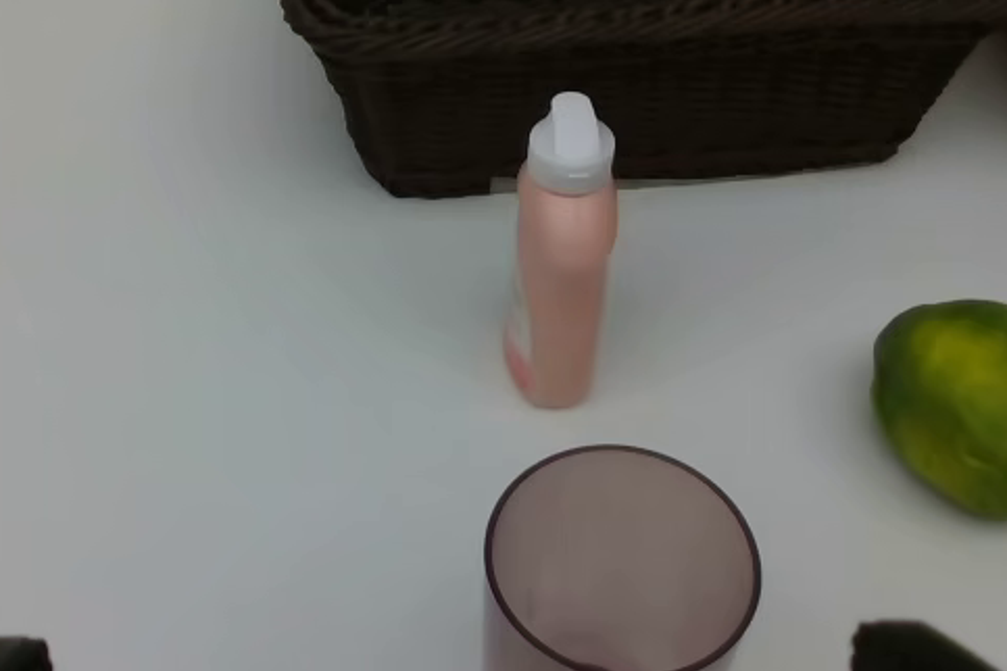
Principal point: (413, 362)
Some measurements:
Operator: Give the pink bottle's coordinates in the camera frame, in centimetres, with axes x right, y down, z forward.
Robot: 4.9, -5.6, 40.7
Operator: Compute the position of the cup relative to the camera in centimetres. Axis convention: x right, y down, z forward.
Robot: 6.1, 5.8, 36.9
